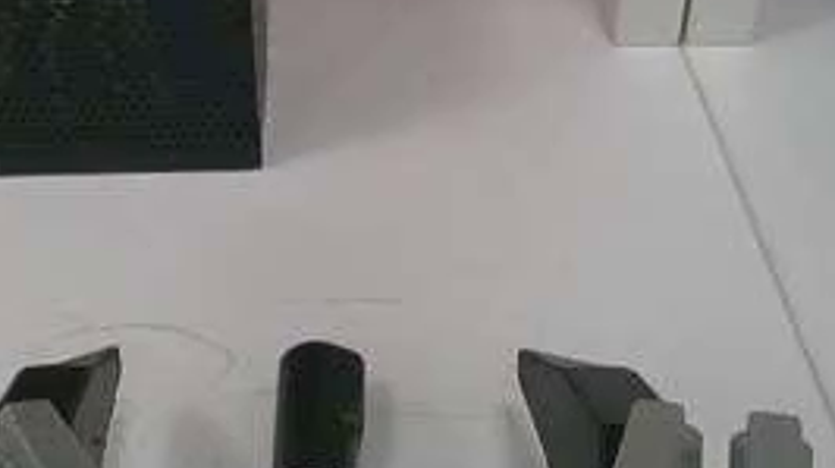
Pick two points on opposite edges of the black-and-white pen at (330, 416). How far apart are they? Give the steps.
Actual size ~ 1.5 cm
Opposite edges: (278, 413), (363, 418)
Size in pixels = sqrt((363 - 278)**2 + (418 - 413)**2) = 85 px
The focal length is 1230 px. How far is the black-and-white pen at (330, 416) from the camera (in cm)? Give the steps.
Distance from the camera = focal length * actual size / size in pixels = 1230 * 1.5 / 85 = 21.7 cm
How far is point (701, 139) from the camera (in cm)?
29.8
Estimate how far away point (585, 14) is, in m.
0.35
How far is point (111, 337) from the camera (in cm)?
25.1
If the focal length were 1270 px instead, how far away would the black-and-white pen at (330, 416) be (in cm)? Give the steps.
Distance from the camera = focal length * actual size / size in pixels = 1270 * 1.5 / 85 = 22.4 cm
